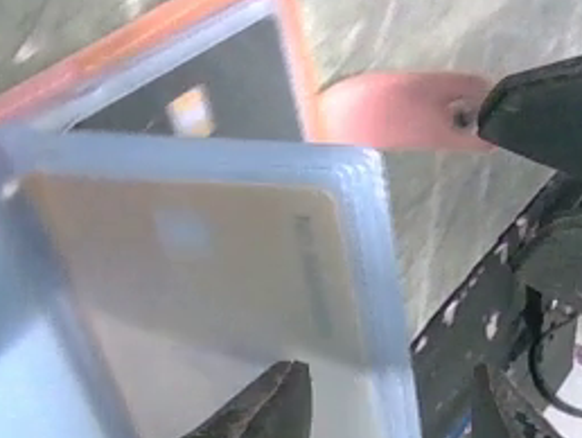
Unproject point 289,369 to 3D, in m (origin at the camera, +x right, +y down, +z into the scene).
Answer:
(0.000, 0.024, 0.139)

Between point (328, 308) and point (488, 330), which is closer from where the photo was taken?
point (328, 308)

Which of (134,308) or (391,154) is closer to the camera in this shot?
(134,308)

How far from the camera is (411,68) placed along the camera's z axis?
0.255 metres

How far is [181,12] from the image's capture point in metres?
0.181

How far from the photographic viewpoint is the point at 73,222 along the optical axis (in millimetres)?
157

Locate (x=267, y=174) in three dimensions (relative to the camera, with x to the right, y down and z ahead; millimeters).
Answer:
(-3, -6, 134)

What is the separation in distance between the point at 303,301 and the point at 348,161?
0.027m

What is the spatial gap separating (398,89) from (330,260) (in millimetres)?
93

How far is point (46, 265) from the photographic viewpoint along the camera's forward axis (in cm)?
16.1

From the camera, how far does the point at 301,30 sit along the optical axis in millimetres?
213

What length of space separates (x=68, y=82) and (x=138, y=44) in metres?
0.017

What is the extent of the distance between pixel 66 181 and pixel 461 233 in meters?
0.182

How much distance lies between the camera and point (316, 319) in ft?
0.481

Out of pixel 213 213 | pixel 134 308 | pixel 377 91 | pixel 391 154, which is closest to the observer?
pixel 213 213

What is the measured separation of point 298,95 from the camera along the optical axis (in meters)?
0.211

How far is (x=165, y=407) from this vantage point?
0.178m

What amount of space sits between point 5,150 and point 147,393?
0.180 ft

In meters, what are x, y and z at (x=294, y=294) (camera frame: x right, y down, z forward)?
(0.001, 0.012, 0.145)

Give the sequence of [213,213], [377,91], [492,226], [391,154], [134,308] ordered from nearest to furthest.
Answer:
[213,213], [134,308], [377,91], [391,154], [492,226]

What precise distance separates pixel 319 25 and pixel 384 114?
0.027 m

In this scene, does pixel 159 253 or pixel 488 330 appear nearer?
pixel 159 253

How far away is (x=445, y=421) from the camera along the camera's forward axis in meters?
0.329
